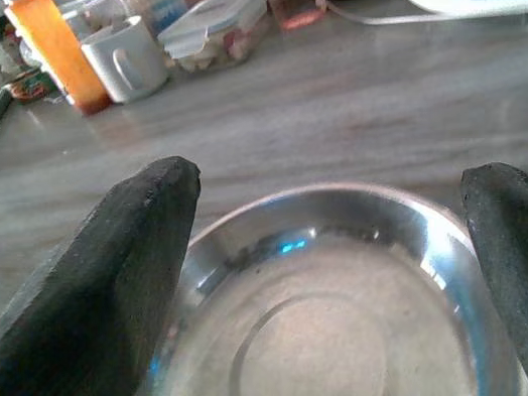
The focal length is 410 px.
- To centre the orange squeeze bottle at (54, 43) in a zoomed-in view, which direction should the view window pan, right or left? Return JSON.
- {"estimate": "left"}
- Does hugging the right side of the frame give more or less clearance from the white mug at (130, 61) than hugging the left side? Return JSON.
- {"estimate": "more"}
